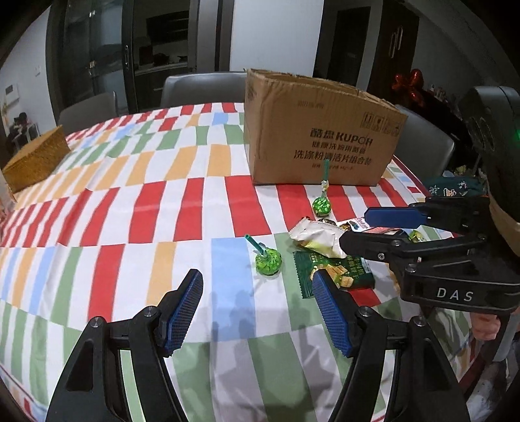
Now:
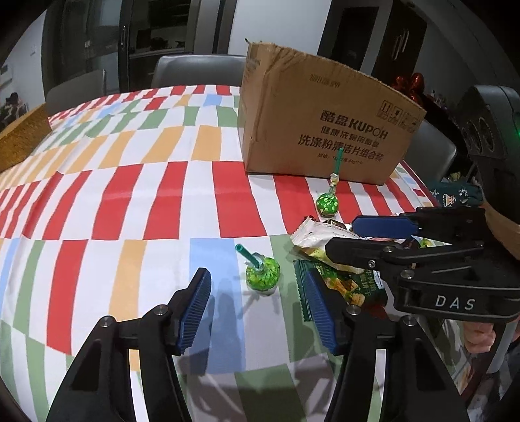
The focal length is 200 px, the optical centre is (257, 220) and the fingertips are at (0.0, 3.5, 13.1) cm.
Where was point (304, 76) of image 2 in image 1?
[293, 102]
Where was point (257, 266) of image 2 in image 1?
[262, 253]
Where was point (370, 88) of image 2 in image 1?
[350, 105]
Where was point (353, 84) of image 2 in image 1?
[335, 104]
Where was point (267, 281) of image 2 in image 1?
[271, 266]
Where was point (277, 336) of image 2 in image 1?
[281, 310]
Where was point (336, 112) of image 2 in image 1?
[323, 129]
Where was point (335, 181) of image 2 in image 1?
[326, 187]
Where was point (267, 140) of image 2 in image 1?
[267, 159]
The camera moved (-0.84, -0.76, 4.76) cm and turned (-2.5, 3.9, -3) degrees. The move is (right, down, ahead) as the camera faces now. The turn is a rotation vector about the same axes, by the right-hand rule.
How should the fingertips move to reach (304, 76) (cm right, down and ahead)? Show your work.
Same point in image 1: (293, 102)
Lens distortion: too large to triangulate
Depth by eye ≈ 14.2 cm
Right of the camera ≈ 4.3 cm
Down from the camera ≈ -13.1 cm
From the fingertips = (right, down, depth) − fingertips = (4.3, -13.1, 14.2) − (0.0, 3.5, 13.1) = (4.3, -16.6, 1.1) cm
If I closed now, would that point be between the fingertips? no
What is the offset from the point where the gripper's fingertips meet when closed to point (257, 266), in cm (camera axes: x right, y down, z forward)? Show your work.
Same point in image 1: (262, 253)
Lens distortion: small
Corrected for the turn = (262, 253) rotated by (2.5, -3.9, 3) degrees = (247, 244)
Disparity in y = 244 − 266 = -22 px
Pixels from centre = 244 − 220 = 24 px
Depth = (focal length × move down − pixels from centre × move ahead) / disparity = (200 × (-0.76) − 24 × 4.76) / (-22) = (-152 − 114.24) / (-22) = -266.24 / (-22) = 12.1 cm
Right of the camera = (x − centre x) × depth / focal length = (257 − 257) × 12.1 / 200 = 0.0 cm
Down from the camera = (y − centre y) × depth / focal length = (266 − 220) × 12.1 / 200 = 2.8 cm
From the fingertips = (right, down, depth) − fingertips = (0.0, 2.8, 12.1) − (0.0, 3.5, 13.1) = (0.0, -0.7, -1.0) cm
If I closed now, would that point be between the fingertips? yes
